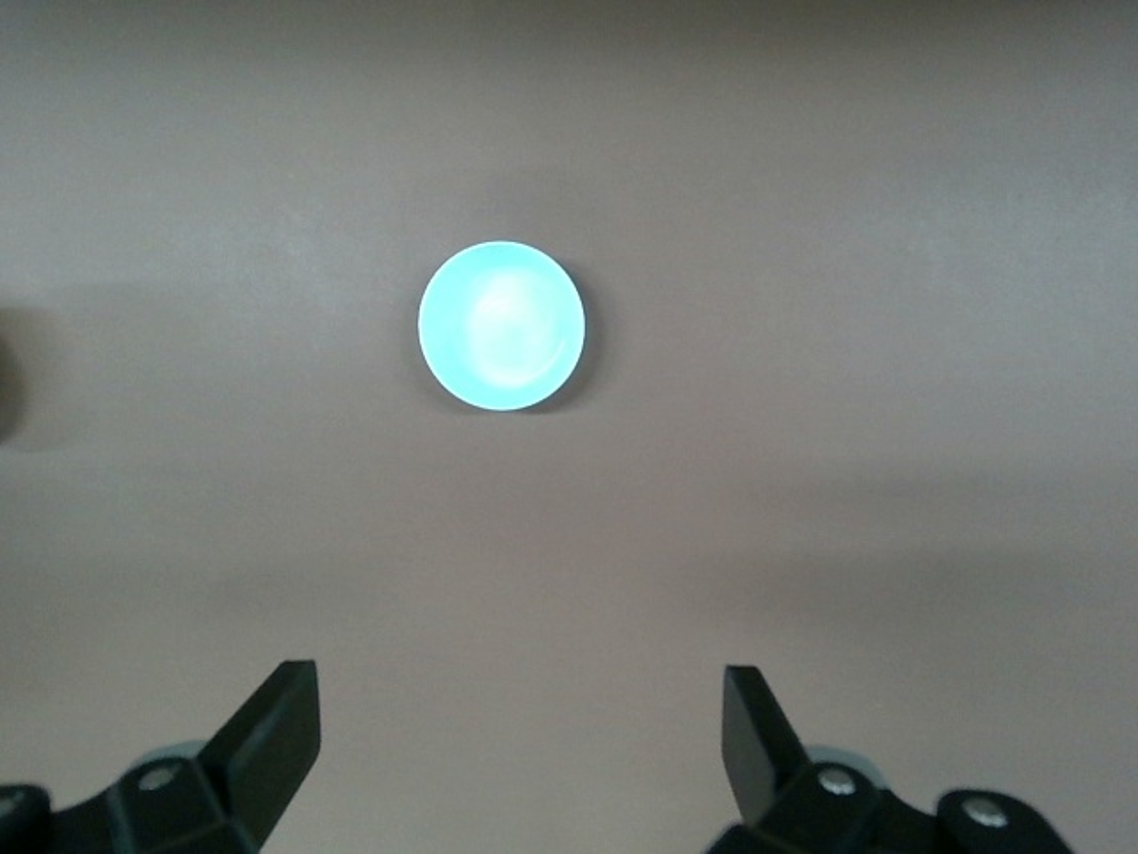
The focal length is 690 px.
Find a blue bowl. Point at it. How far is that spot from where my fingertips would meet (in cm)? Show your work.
Where the fingertips would meet: pixel (528, 680), depth ≈ 16.4 cm
Blue bowl: pixel (502, 326), depth ≈ 52.7 cm
Forward = object depth − fingertip depth = 52.7 − 16.4 = 36.3 cm
Right of the fingertips ≈ -4.4 cm
Down from the fingertips ≈ -13.9 cm
Distance = √(forward² + right² + down²) = √(36.3² + (-4.4)² + (-13.9)²) = 39.1 cm
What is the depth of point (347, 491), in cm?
55.8
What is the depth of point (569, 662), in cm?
56.2
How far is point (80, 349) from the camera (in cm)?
55.8
